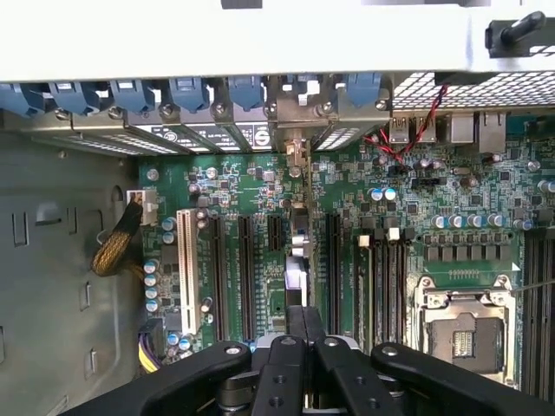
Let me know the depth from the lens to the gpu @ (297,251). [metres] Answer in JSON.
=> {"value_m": 0.187}
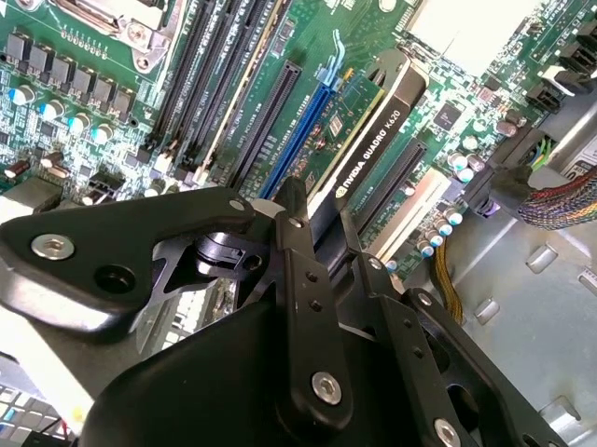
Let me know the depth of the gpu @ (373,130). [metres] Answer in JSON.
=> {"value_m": 0.133}
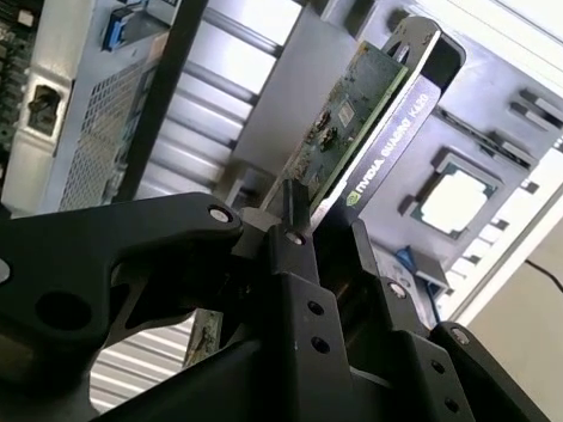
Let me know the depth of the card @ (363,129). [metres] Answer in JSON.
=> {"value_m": 0.131}
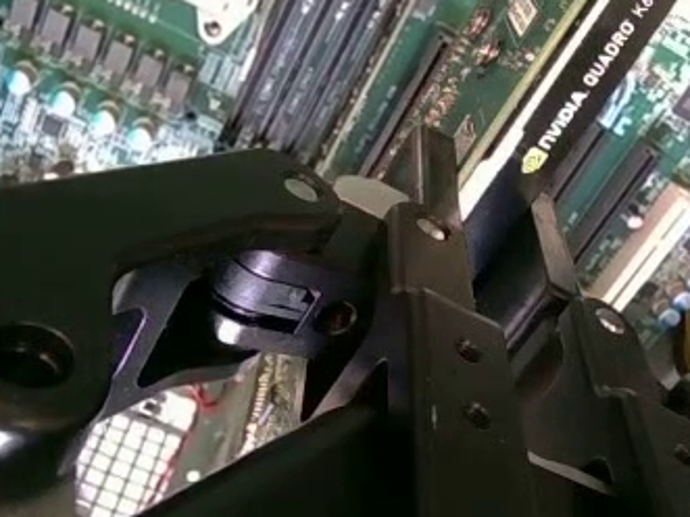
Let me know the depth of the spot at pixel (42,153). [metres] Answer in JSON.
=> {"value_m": 0.298}
